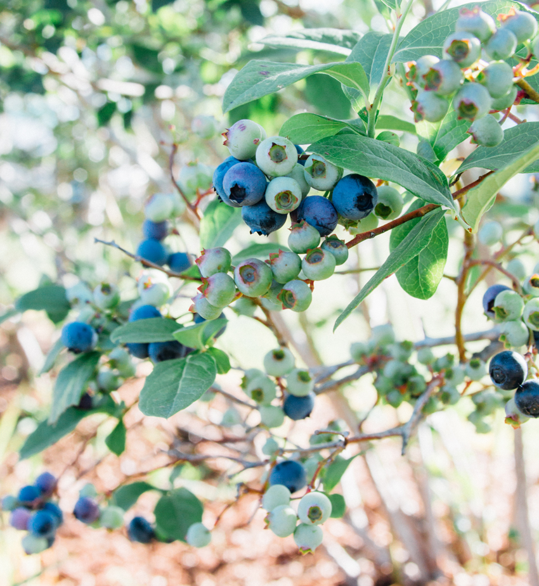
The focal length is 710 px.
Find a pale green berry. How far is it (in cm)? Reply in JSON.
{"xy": [314, 509], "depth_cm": 27.9}
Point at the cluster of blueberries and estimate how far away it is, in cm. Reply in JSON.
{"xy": [474, 72], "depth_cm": 21.0}
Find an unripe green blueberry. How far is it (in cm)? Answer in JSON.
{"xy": [244, 139], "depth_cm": 23.3}
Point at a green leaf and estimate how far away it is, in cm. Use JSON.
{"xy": [387, 165], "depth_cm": 21.8}
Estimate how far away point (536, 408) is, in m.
0.25
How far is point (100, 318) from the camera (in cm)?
36.3
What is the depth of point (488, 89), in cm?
20.6
